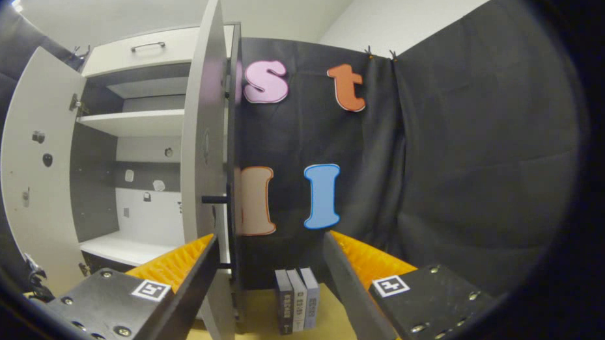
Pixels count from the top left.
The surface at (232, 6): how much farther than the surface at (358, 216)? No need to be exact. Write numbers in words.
thirty-four centimetres
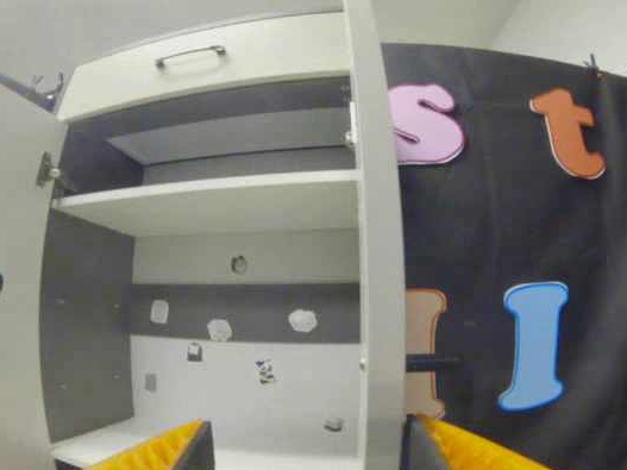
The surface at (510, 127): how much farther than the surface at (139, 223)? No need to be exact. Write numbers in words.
eleven centimetres
